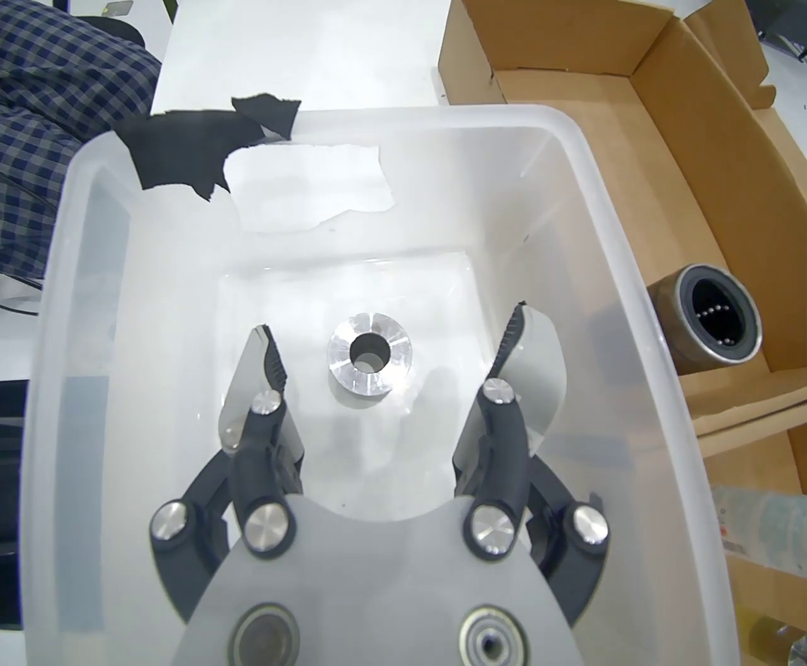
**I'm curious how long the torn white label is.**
2.7 in

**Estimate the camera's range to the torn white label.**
5.4 in

